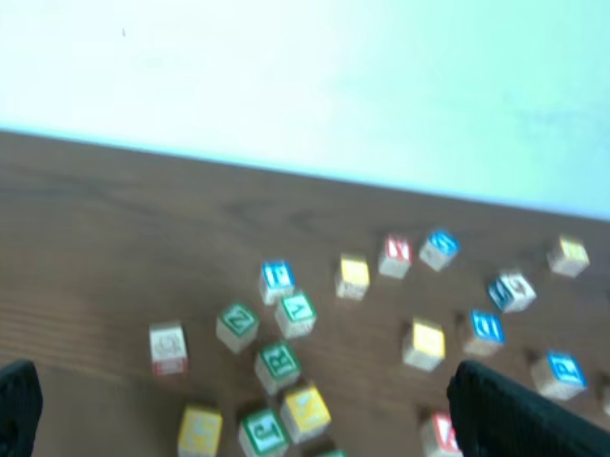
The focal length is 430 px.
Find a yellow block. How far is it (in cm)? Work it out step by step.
Pixel: (305, 400)
Endpoints: (298, 390), (316, 427)
Span in the image = sqrt((316 - 298)^2 + (427 - 390)^2) = 41 px
Real span ≈ 3.3 cm
Distance = focal length * real span / span in the image = 430 * 3.3 / 41 = 34.6 cm
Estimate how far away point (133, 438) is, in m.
0.354
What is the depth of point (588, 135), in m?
0.549
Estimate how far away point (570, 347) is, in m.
0.468
